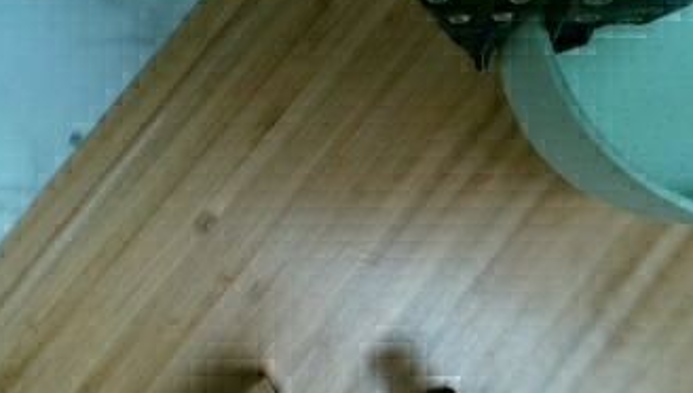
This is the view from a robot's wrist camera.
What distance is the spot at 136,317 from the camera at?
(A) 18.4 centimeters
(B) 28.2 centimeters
(B) 28.2 centimeters

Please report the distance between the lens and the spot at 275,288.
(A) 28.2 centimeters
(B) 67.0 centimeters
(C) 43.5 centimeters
(A) 28.2 centimeters

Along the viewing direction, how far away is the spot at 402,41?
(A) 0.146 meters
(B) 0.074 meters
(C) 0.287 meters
(C) 0.287 meters

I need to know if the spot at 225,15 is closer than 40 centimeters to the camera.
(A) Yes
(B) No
(A) Yes

